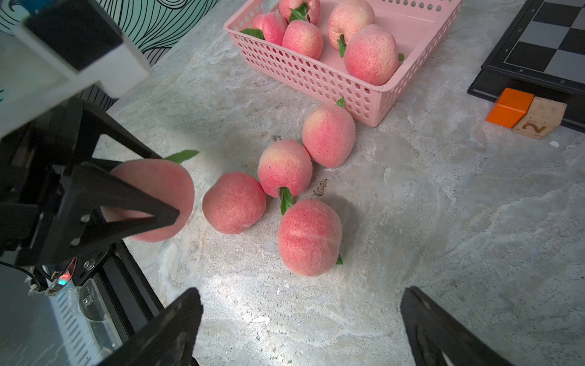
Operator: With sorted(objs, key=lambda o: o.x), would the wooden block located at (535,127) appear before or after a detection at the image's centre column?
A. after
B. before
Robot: A. after
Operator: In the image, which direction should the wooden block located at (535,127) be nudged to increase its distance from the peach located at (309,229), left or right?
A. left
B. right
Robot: B. right
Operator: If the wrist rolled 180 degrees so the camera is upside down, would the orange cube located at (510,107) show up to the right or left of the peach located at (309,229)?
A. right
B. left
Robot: B. left
